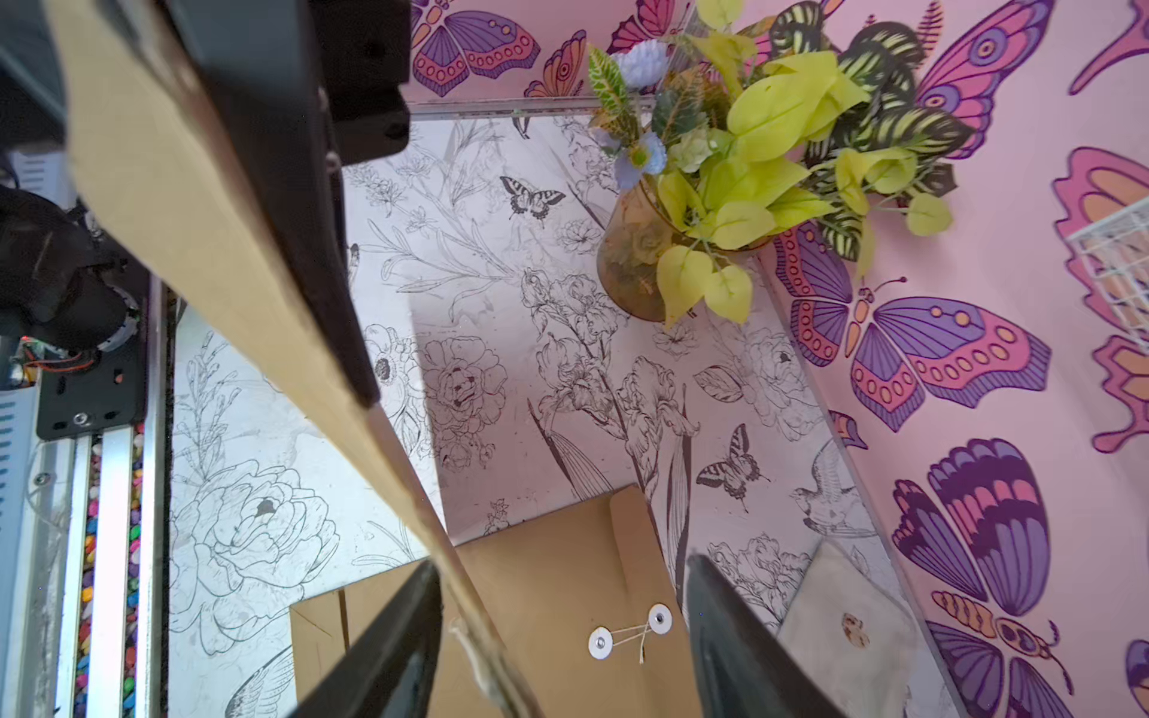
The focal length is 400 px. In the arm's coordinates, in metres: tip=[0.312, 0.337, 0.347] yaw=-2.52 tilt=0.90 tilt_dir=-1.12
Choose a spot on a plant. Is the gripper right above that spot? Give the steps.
Plant: at (744, 113)
Going straight down, the gripper lands at: (493, 554)
Error right in the picture ≈ 0.151 m
Error up in the picture ≈ 0.288 m
Picture right, in the arm's axes = (cos(yaw), sin(yaw)) = (cos(-2.52), sin(-2.52)) = (-0.813, -0.582)
Picture up, in the arm's axes = (-sin(yaw), cos(yaw)) = (0.582, -0.813)
Move = error right × picture right + error up × picture up = 0.151 × (-0.813, -0.582) + 0.288 × (0.582, -0.813) = (0.045, -0.322) m
Target = tip + move = (0.312, 0.337) + (0.045, -0.322) = (0.357, 0.015) m
Length of the move = √(0.045² + (-0.322)²) = 0.325 m
Lined up (within 0.02 m)? 0.325 ≥ 0.02, so no
